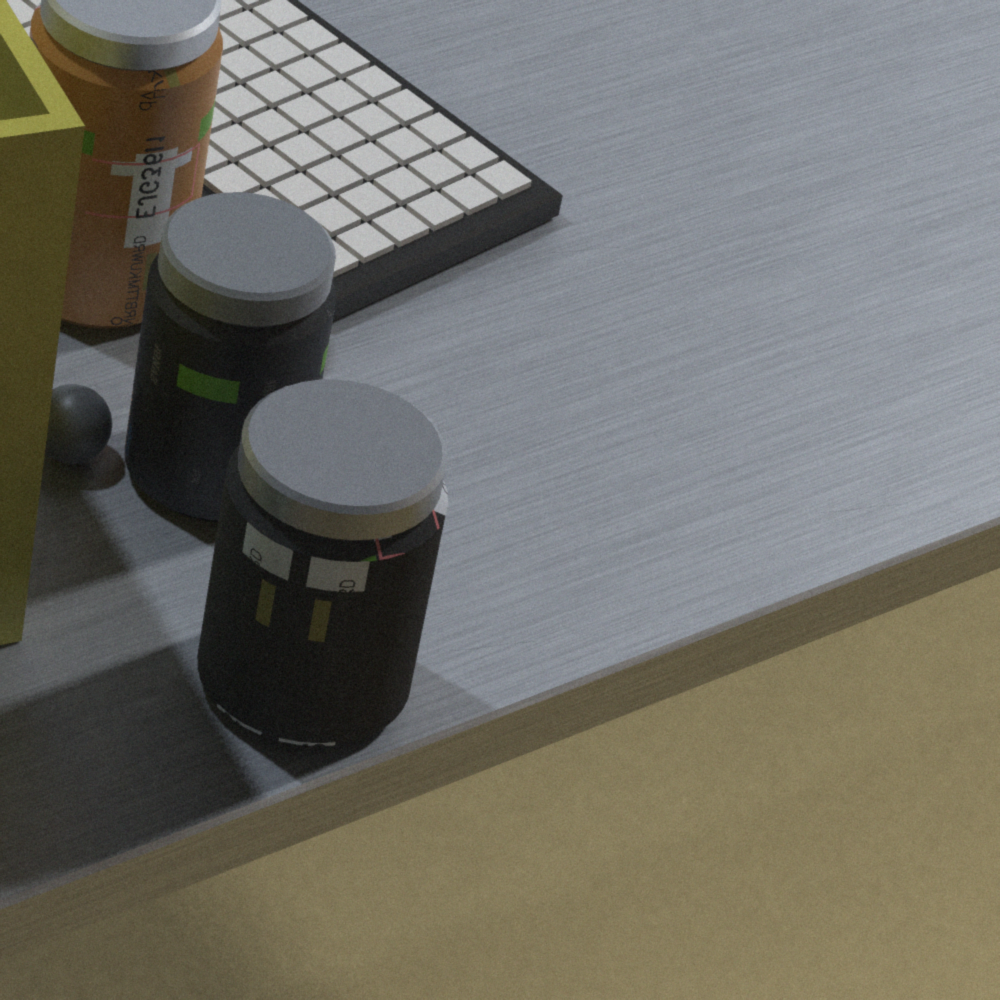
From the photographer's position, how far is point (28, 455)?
1.438 meters

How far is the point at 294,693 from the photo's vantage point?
1.455 m

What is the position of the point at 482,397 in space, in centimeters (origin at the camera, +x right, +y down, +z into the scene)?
(-0.7, -3.9, 163.9)

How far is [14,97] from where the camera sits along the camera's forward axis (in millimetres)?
1383

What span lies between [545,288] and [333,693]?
29.3 centimetres

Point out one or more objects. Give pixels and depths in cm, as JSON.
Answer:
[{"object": "ball", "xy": [77, 424], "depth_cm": 155.2}]

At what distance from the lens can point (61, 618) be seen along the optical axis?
150.8cm

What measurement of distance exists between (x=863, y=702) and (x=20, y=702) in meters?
1.290

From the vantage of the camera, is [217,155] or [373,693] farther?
[217,155]

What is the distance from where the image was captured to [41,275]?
1388mm

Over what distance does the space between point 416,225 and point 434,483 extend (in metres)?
0.281

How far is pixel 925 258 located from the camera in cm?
175.4

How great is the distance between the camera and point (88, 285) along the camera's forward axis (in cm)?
161.3

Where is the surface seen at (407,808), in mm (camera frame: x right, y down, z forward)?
(-55, 183, 2563)

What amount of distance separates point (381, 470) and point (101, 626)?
141mm

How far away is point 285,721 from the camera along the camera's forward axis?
1.464 metres

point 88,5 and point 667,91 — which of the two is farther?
point 667,91
